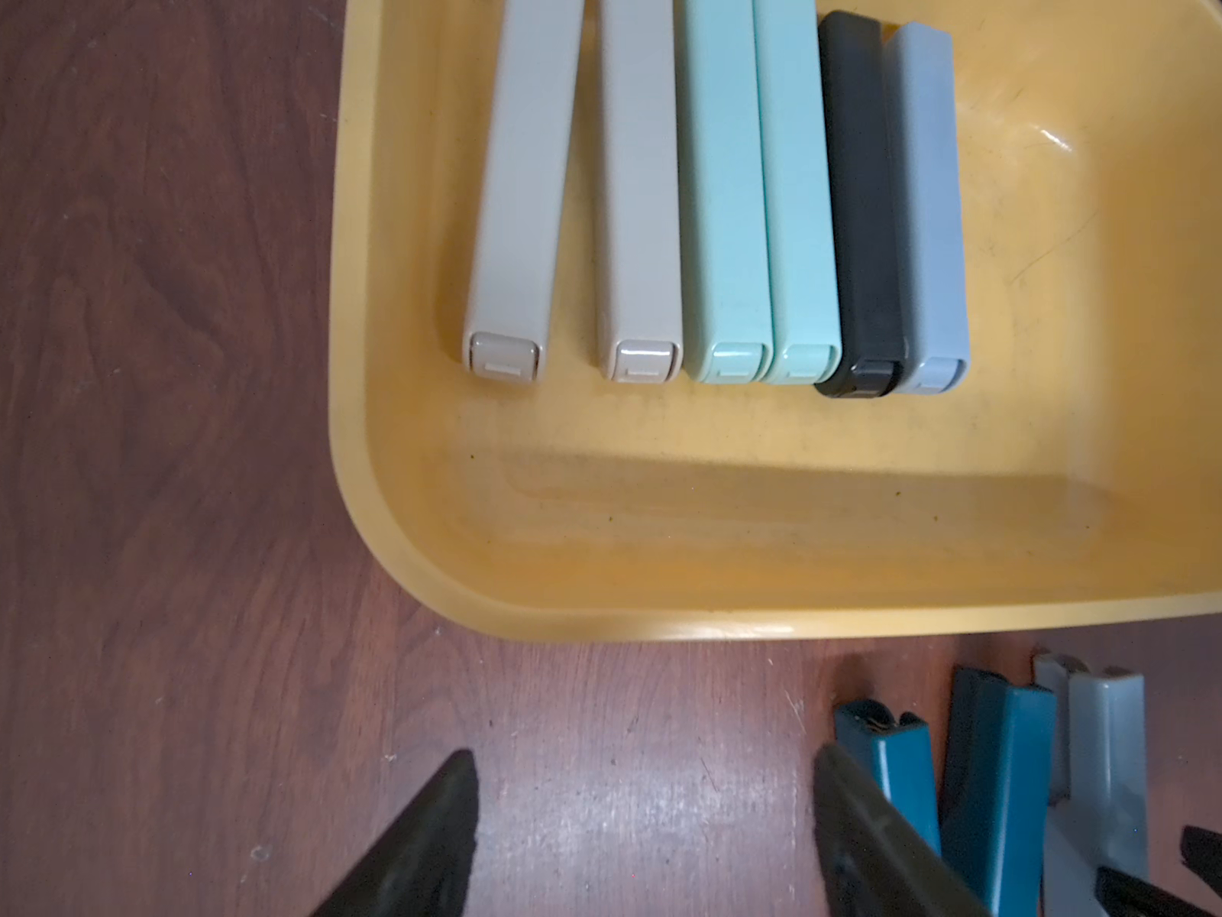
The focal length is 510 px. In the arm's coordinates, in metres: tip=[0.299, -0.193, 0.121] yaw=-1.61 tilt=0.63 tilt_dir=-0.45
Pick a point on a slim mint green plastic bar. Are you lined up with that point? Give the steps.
Slim mint green plastic bar: at (720, 157)
Spot straight below the gripper: (576, 633)
Error right in the picture ≈ 0.046 m
Error up in the picture ≈ 0.164 m
Picture right, in the arm's axes = (cos(yaw), sin(yaw)) = (cos(-1.61), sin(-1.61)) = (-0.039, -0.999)
Picture up, in the arm's axes = (-sin(yaw), cos(yaw)) = (0.999, -0.039)
Move = error right · picture right + error up · picture up = 0.046 · (-0.039, -0.999) + 0.164 · (0.999, -0.039) = (0.162, -0.052) m
Target = tip + move = (0.299, -0.193) + (0.162, -0.052) = (0.461, -0.245) m
Length of the move = √(0.162² + (-0.052)²) = 0.170 m
Lined up (within 0.02 m)? 0.170 ≥ 0.02, so no
